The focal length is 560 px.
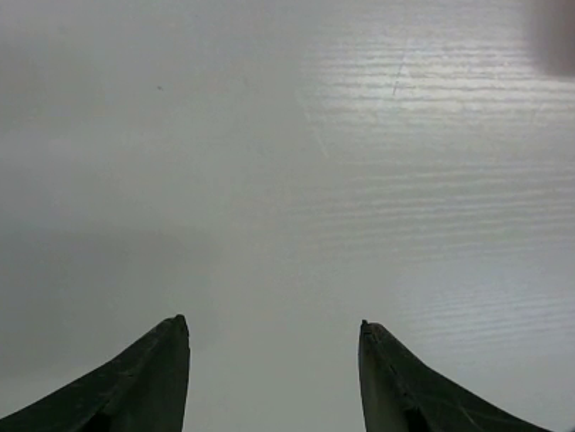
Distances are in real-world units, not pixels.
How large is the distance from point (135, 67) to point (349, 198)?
0.370 ft

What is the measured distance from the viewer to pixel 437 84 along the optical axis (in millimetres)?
265

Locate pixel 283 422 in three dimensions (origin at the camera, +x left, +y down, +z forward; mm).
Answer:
(2, 111, 291)

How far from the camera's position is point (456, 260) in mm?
284

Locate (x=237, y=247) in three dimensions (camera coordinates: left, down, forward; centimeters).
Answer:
(2.4, 1.6, 26.9)

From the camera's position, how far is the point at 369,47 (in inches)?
10.16

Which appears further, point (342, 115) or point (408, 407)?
point (342, 115)

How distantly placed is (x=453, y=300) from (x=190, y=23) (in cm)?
18.5

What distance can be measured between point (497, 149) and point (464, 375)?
123mm

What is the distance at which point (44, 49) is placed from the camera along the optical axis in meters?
0.242

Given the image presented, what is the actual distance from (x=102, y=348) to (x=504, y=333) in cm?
21.1

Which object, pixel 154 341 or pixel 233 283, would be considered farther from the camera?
pixel 233 283

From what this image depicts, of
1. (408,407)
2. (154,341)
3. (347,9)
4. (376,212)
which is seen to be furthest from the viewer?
(376,212)

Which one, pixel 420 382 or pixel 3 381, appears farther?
pixel 3 381

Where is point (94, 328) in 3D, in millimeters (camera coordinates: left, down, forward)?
(94, 55, 268)

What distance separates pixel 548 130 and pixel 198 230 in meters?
0.180

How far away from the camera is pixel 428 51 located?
261 millimetres

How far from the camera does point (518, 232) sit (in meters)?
0.285

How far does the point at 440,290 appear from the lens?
0.286 m

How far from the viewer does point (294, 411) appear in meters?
0.290

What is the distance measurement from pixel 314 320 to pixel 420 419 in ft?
0.668

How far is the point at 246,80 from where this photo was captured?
254 mm

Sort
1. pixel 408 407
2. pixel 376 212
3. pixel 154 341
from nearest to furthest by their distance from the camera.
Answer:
1. pixel 408 407
2. pixel 154 341
3. pixel 376 212
